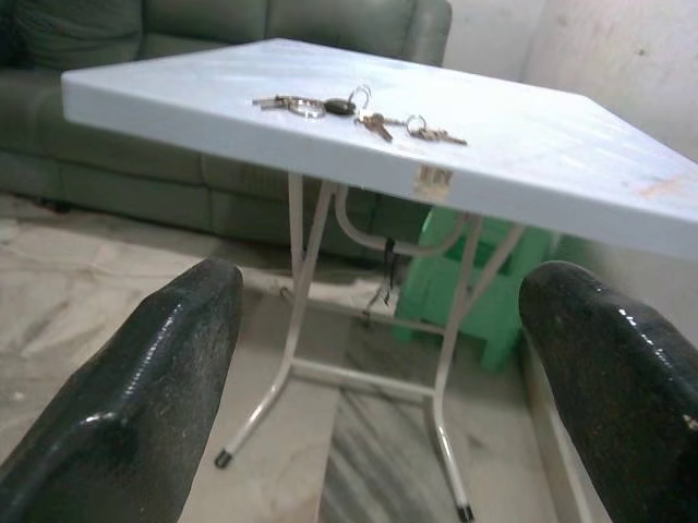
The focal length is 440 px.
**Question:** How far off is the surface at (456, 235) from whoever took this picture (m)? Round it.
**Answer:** Around 0.89 m

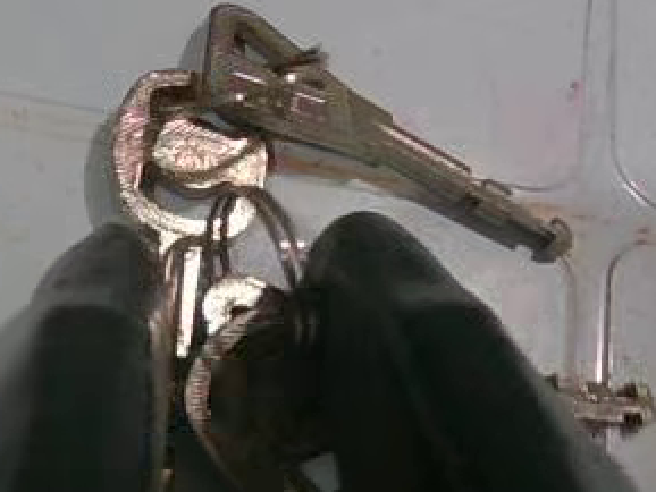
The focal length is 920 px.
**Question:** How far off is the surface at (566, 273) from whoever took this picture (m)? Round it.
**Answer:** Around 0.13 m

